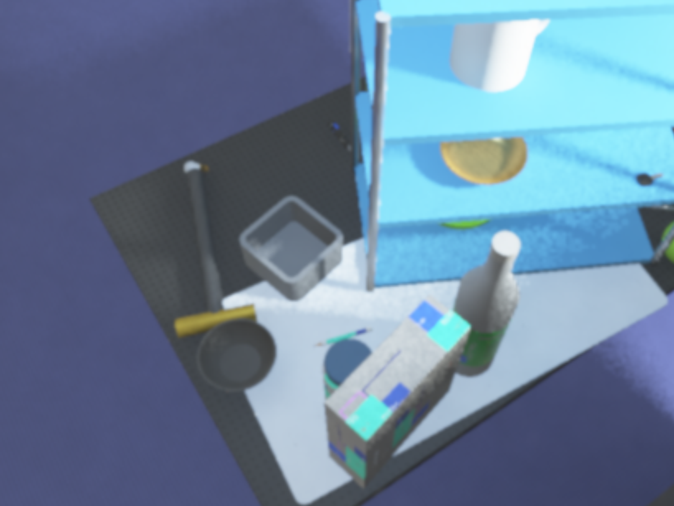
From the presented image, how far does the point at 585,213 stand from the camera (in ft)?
3.709

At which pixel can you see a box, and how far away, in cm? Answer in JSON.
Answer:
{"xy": [394, 389], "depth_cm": 77.6}

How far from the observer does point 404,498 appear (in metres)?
1.815

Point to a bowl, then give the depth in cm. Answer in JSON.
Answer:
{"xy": [236, 355], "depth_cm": 102.8}

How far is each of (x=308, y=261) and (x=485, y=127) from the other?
408 millimetres

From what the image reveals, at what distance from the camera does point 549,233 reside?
111.2 cm

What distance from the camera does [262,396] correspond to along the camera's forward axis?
100.1cm

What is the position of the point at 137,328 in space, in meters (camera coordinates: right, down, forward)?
(-0.552, 0.211, 2.074)

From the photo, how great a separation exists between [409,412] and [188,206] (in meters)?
0.522

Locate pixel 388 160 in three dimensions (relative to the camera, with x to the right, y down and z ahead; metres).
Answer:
(0.070, -0.126, 0.979)

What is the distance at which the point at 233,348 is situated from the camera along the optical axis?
1.033 meters

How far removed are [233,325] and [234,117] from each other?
1.557m

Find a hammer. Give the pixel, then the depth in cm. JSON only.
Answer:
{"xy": [208, 267], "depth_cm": 107.7}

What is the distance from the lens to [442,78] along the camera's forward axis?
0.828 metres

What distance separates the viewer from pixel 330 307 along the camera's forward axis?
1068mm

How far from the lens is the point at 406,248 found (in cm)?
110.3

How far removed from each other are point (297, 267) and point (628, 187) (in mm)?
495
